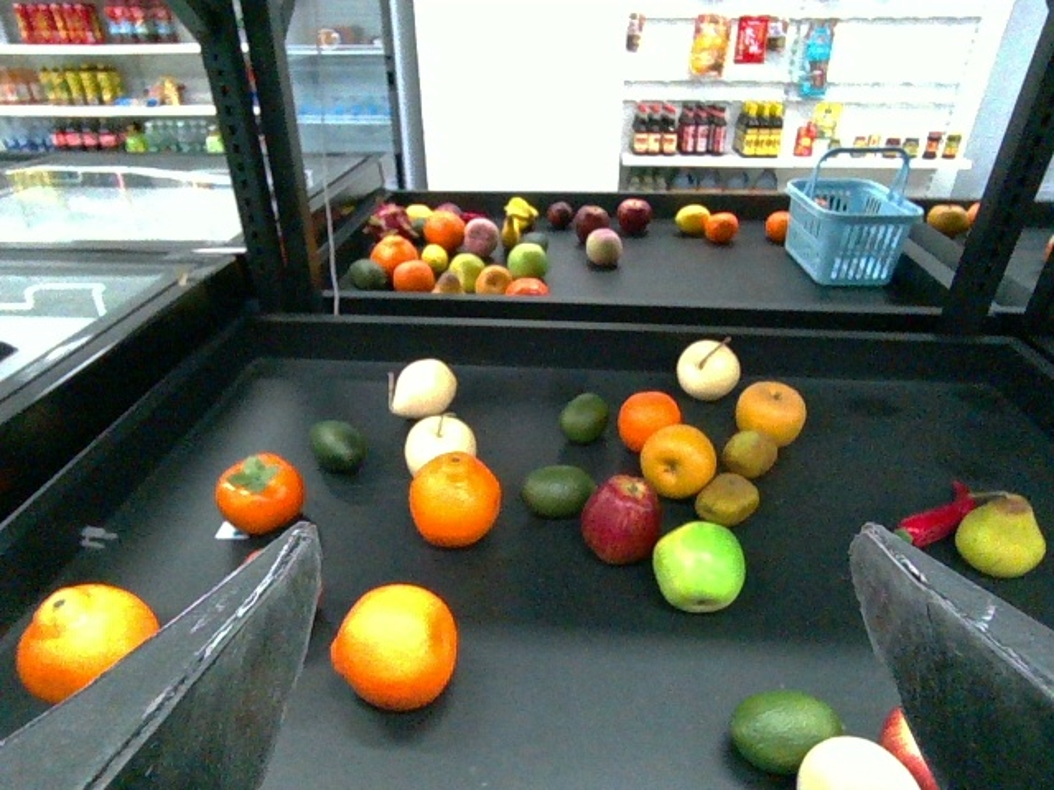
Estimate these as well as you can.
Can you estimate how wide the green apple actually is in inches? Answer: The green apple has a width of 3.3 inches.
